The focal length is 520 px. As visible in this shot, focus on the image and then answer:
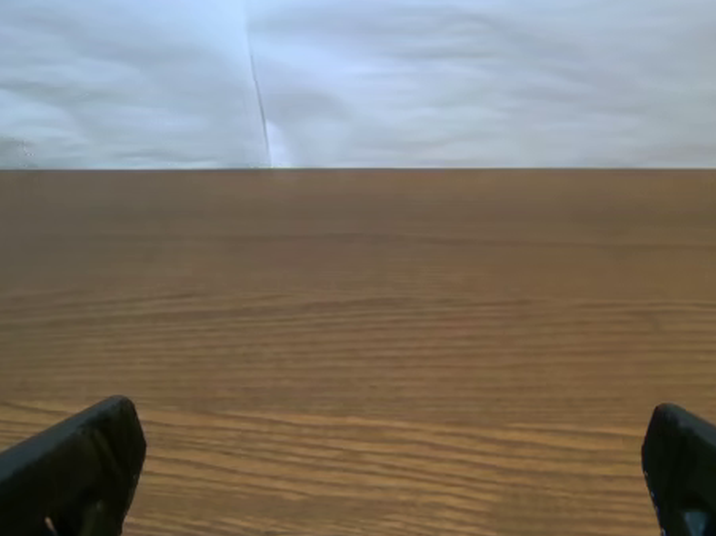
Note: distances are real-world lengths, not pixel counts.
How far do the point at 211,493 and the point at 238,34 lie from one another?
0.485 metres

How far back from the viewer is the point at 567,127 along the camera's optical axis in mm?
575

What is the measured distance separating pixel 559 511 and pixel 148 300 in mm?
347

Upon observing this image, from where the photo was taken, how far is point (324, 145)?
636mm

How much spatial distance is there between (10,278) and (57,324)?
0.107 meters

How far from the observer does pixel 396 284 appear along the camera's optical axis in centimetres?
43.3

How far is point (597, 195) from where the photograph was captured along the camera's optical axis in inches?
21.09

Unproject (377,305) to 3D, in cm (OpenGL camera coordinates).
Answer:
(1.6, -2.9, -41.0)

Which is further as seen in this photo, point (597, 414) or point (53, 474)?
point (597, 414)

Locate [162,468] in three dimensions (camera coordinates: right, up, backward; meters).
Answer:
(-0.108, -0.112, -0.295)

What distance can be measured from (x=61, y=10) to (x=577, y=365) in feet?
2.124

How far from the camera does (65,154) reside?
705 mm

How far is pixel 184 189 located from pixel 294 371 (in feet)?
1.174

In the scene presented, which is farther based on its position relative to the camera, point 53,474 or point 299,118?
point 299,118

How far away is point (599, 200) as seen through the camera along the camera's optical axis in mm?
529

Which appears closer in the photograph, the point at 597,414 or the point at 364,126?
the point at 597,414

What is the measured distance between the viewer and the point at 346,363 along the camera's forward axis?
1.170 feet

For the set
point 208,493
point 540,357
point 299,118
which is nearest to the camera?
point 208,493

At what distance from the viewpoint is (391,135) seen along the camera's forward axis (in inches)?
24.24

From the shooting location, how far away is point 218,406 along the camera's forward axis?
1.100 ft

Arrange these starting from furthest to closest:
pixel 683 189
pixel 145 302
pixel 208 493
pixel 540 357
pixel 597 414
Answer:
pixel 683 189, pixel 145 302, pixel 540 357, pixel 597 414, pixel 208 493

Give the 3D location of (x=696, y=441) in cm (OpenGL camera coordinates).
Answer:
(5.4, -2.8, -7.9)

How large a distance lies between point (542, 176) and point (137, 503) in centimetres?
50.5
